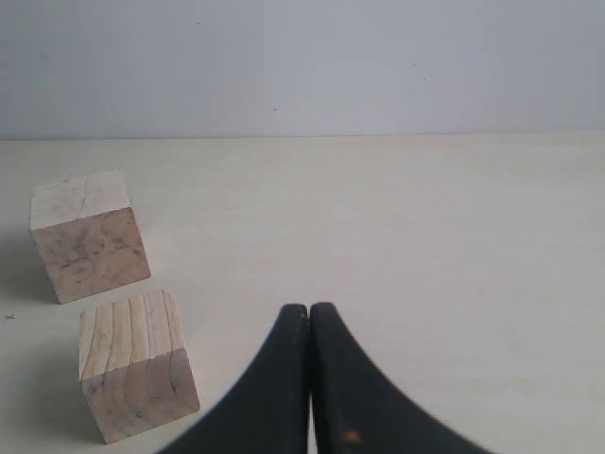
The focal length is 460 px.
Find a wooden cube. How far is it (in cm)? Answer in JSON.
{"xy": [137, 383], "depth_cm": 28.0}
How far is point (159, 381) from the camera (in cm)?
28.5
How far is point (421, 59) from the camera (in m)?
0.623
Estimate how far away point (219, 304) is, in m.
0.394
